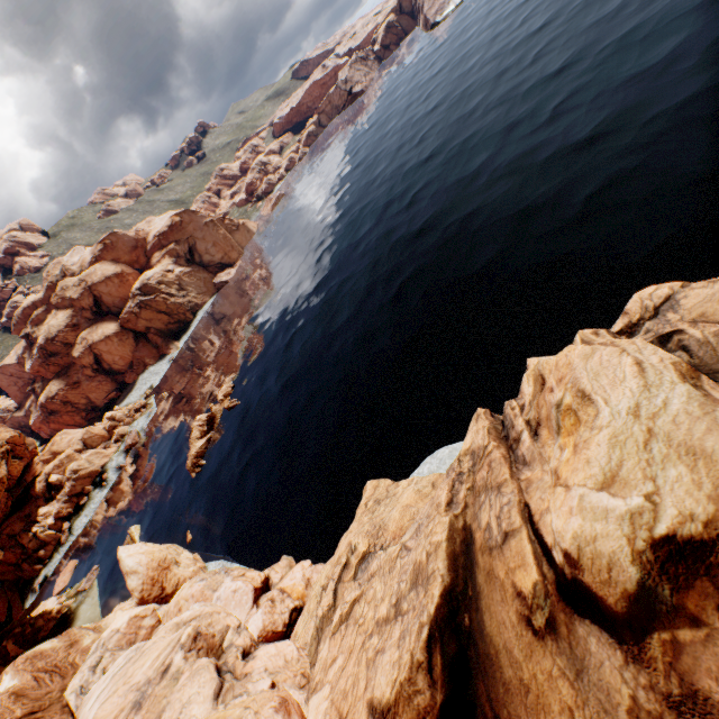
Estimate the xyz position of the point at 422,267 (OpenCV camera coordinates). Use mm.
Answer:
(7592, -10952, 43000)

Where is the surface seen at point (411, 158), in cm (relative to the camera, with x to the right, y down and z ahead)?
(929, -3565, 6391)

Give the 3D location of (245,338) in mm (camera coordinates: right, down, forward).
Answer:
(-21549, -3928, 67938)

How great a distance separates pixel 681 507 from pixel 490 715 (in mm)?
6792

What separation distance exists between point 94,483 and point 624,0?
11652cm

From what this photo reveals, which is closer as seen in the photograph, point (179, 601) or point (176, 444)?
point (179, 601)

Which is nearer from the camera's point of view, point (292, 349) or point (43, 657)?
point (43, 657)

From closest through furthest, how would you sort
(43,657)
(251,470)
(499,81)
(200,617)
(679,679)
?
(679,679) < (200,617) < (43,657) < (251,470) < (499,81)

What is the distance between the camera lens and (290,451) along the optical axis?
4003 cm

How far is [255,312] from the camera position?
7212 centimetres

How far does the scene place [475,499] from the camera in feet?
39.1

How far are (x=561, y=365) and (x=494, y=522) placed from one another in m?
4.92

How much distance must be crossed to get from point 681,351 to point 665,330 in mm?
2209

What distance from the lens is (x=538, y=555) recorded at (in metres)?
8.26

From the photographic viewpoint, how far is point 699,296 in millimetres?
11445

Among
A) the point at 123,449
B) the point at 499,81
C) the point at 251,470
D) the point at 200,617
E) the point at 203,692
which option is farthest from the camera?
the point at 123,449

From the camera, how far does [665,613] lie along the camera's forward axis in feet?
20.6

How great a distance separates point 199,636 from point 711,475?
68.9ft

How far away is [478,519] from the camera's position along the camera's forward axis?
36.5 ft

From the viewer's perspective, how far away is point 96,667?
72.9 ft

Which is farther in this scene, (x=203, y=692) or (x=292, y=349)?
(x=292, y=349)

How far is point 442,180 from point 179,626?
185 feet

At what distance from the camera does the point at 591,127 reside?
37250 mm
